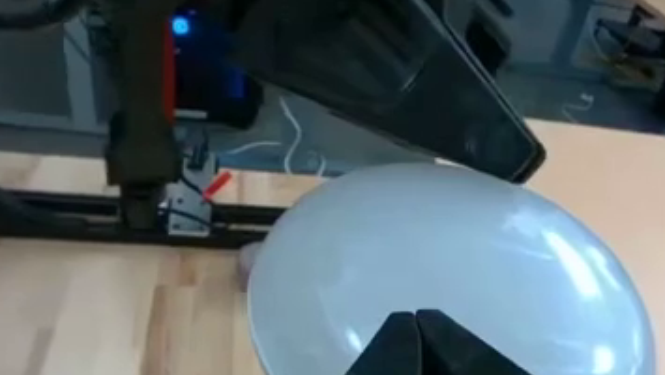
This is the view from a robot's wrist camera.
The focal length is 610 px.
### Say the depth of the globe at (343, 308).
0.138 m.

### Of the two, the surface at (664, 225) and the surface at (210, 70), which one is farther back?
The surface at (210, 70).

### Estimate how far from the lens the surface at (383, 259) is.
0.146 m.

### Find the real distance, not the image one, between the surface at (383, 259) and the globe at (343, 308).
0.016 m.

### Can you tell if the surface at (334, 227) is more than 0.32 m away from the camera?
Nope.

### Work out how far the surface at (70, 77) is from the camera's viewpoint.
2.263 m.

